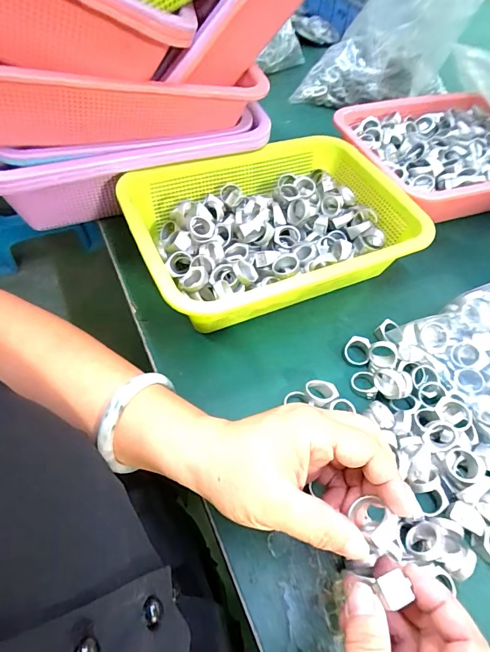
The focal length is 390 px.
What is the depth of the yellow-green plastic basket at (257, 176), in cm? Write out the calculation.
Opposite edges: (149, 274), (402, 190)
Actual size ≈ 27.3 cm
Apparent size = √((402 − 149)² + (274 − 190)²) = 267 px
Depth = focal length × actual size / apparent size = 390 × 27.3 / 267 = 39.9 cm
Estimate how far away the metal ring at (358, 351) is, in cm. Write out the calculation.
Opposite edges: (356, 335), (356, 366)
Actual size ≈ 2.9 cm
Apparent size = 366 − 335 = 31 px
Depth = focal length × actual size / apparent size = 390 × 2.9 / 31 = 36.5 cm
